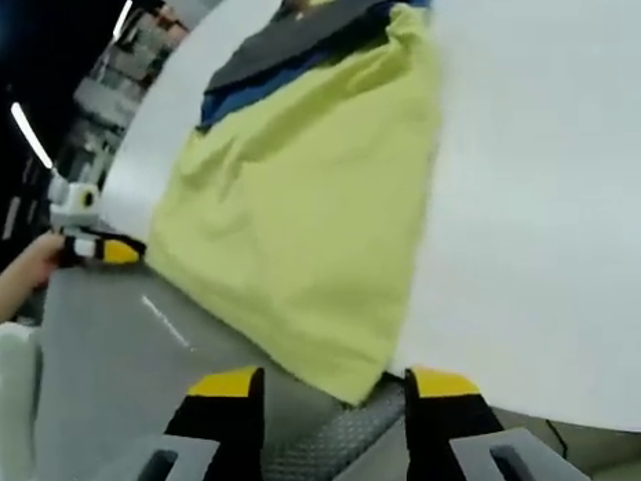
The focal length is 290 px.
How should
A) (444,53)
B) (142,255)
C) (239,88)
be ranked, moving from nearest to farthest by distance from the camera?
(444,53) < (239,88) < (142,255)

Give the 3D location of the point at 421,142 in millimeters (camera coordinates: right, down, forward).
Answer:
(53, -52, 144)

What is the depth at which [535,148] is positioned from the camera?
0.343ft

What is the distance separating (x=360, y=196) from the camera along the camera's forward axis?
0.516ft

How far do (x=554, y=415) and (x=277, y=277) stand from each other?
16.0 centimetres

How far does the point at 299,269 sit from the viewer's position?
0.163m

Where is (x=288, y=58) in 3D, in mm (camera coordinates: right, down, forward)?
(-32, -175, 243)

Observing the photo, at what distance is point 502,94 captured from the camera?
12.1 centimetres

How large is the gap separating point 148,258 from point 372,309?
0.332 m

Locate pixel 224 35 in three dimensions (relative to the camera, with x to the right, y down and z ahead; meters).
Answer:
(-0.249, -0.518, 0.579)

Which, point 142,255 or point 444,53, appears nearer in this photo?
point 444,53

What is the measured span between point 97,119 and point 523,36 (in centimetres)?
582.9

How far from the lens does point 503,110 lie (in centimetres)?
11.9

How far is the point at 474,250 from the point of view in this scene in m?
0.115

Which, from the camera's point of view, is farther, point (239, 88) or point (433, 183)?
point (239, 88)

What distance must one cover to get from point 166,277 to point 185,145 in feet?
0.575

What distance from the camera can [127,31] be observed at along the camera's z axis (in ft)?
10.363

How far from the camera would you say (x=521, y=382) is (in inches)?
3.35

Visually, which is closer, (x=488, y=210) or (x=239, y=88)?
(x=488, y=210)

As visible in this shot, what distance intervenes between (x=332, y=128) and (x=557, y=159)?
143 millimetres

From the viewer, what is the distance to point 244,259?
0.203 metres

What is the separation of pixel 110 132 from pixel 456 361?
5852 mm

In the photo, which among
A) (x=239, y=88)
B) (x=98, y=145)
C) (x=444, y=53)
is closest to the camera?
(x=444, y=53)
